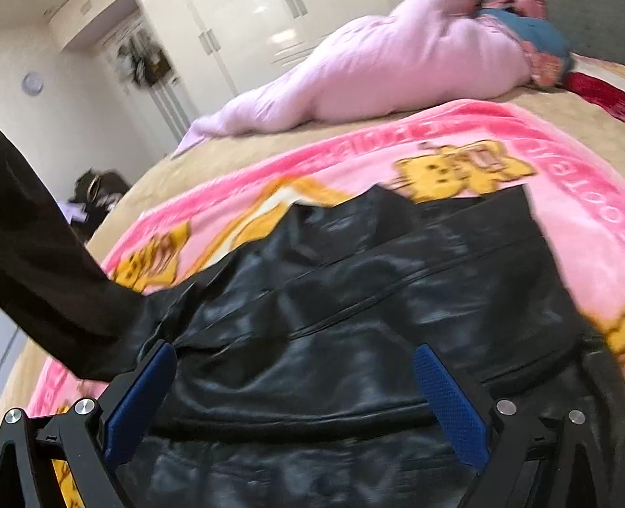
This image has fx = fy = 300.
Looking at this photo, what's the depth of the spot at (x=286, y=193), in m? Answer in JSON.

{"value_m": 0.520}

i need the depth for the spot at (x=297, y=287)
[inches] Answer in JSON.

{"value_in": 10.7}

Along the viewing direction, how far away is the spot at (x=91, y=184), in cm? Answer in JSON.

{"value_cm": 179.4}

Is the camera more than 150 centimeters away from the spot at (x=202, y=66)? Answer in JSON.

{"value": true}

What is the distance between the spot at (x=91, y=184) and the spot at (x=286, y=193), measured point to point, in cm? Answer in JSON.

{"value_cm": 215.0}

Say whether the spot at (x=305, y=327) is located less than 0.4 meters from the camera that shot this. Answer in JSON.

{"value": true}

